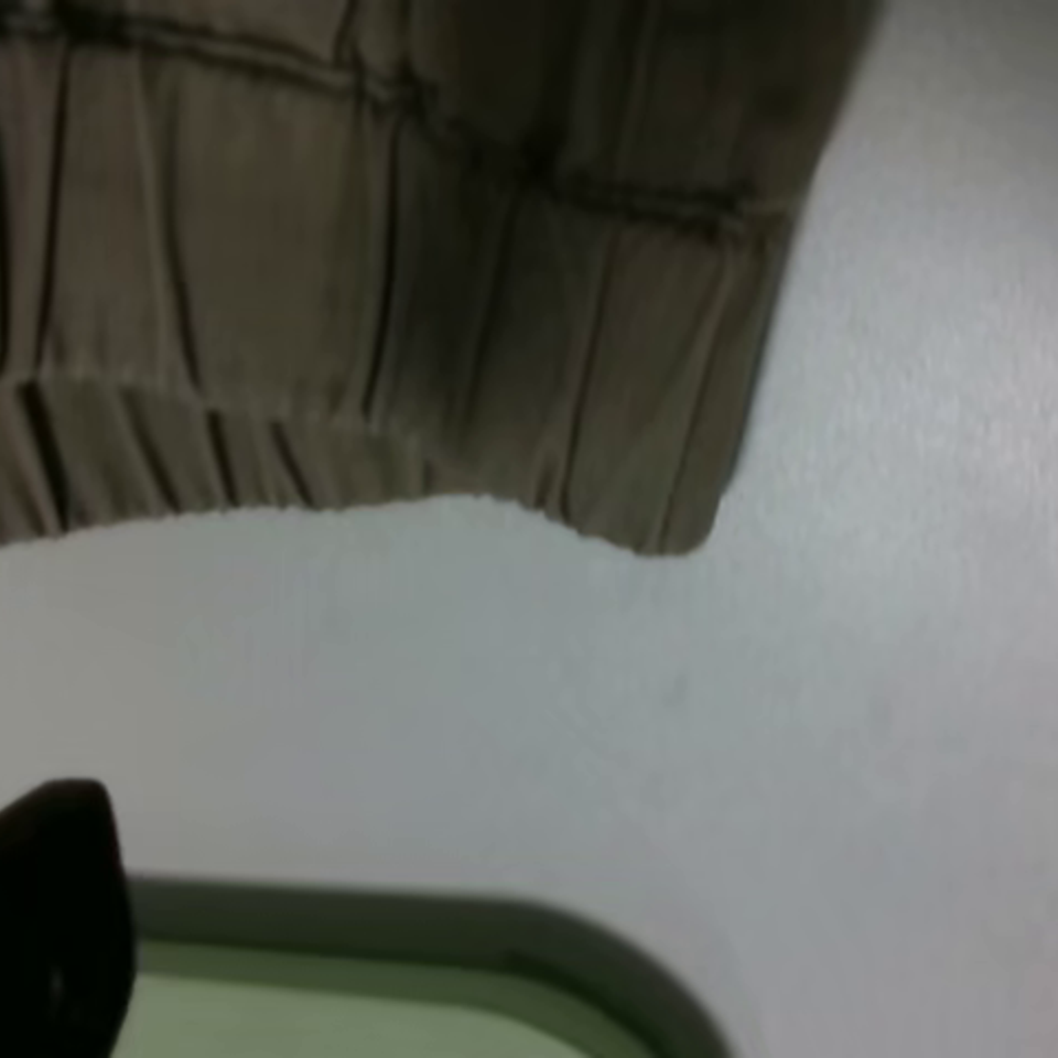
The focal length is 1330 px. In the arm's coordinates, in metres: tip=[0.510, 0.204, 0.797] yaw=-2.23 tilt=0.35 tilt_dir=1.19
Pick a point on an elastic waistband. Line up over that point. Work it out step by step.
Elastic waistband: at (340, 289)
Where the gripper would land: (782, 574)
Error right in the picture ≈ -0.049 m
Error up in the picture ≈ 0.038 m
Picture right, in the arm's axes = (cos(yaw), sin(yaw)) = (cos(-2.23), sin(-2.23)) = (-0.612, -0.790)
Picture up, in the arm's axes = (-sin(yaw), cos(yaw)) = (0.790, -0.612)
Move = error right · picture right + error up · picture up = -0.049 · (-0.612, -0.790) + 0.038 · (0.790, -0.612) = (0.060, 0.015) m
New position = tip + move = (0.510, 0.204) + (0.060, 0.015) = (0.570, 0.219) m
Distance to move = √(0.060² + 0.015²) = 0.062 m
Lined up before moving (within 0.02 m)? 0.062 ≥ 0.02, so no
